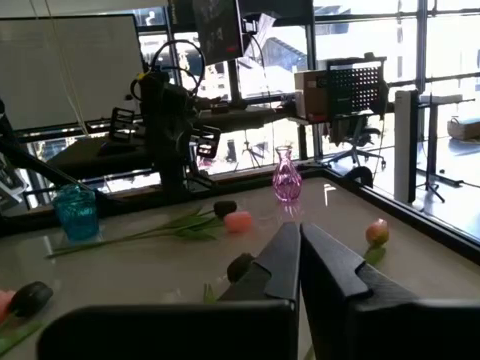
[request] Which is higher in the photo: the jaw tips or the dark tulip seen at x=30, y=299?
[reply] The jaw tips
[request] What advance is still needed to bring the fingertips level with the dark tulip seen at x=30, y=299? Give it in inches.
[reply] ~8.5 in
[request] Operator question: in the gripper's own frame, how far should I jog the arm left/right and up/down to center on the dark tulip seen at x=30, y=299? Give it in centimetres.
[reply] Left 30.4 cm and down 21.6 cm
